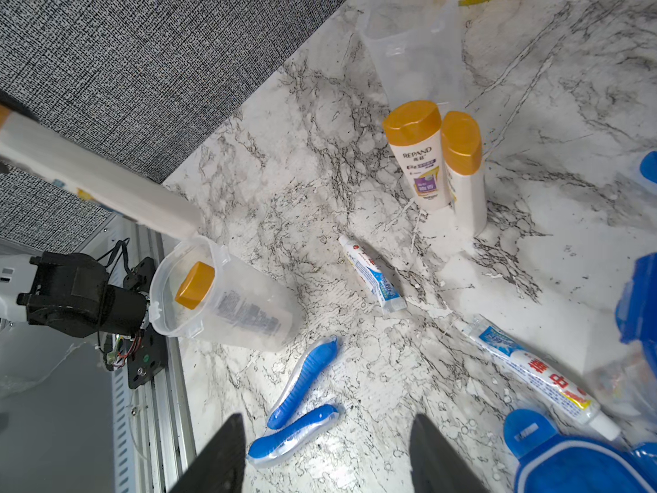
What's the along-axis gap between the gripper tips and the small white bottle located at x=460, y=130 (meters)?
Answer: 0.156 m
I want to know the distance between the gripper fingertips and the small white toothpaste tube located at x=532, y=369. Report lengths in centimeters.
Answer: 20.0 cm
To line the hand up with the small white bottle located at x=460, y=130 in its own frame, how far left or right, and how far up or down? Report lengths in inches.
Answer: right 3.4 in, up 2.8 in
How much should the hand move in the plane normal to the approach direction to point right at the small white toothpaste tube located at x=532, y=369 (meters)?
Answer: right 0.150 m, down 0.079 m
